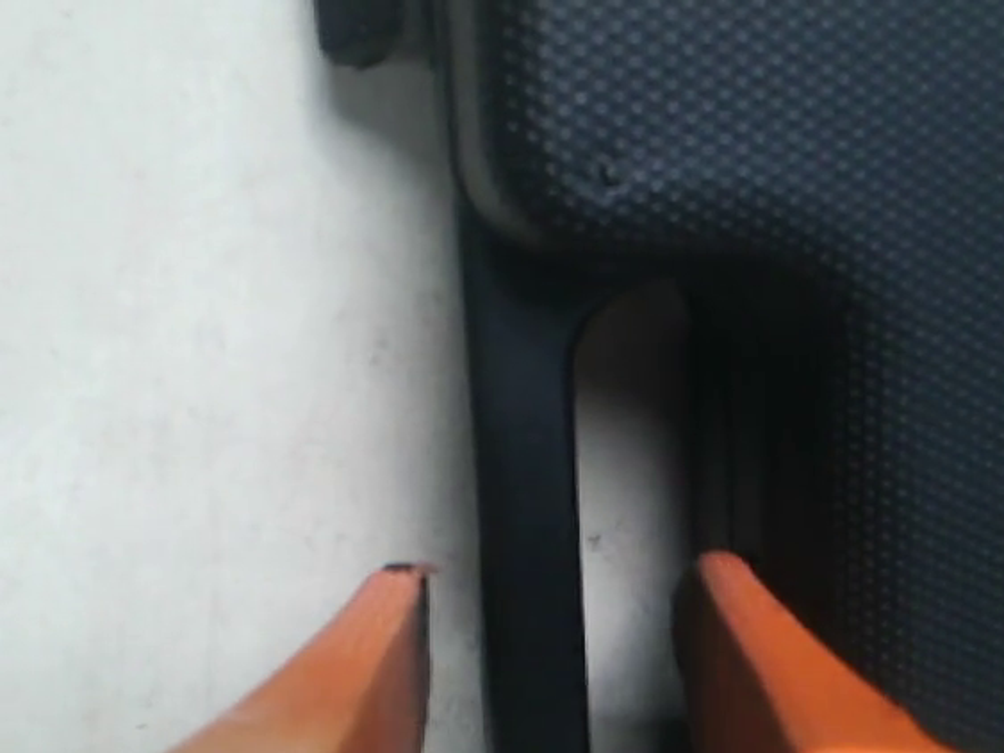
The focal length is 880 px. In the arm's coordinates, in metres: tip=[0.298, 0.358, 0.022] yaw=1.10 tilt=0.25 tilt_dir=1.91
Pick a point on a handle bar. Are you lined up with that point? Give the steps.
Handle bar: at (525, 446)
Spot straight below the gripper: (562, 621)
Error right in the image ~ -0.006 m
Error up in the image ~ 0.025 m
Image right, in the arm's axes = (cos(yaw), sin(yaw)) = (cos(1.10), sin(1.10)) = (0.454, 0.891)
Image up, in the arm's axes = (-sin(yaw), cos(yaw)) = (-0.891, 0.454)
Move = error right * image right + error up * image up = -0.006 * (0.454, 0.891) + 0.025 * (-0.891, 0.454) = (-0.025, 0.006) m
New position = tip + move = (0.298, 0.358) + (-0.025, 0.006) = (0.273, 0.364) m
Length of the move = sqrt((-0.025)**2 + 0.006**2) = 0.026 m
Lined up (within 0.02 m)? 0.026 >= 0.02, so no
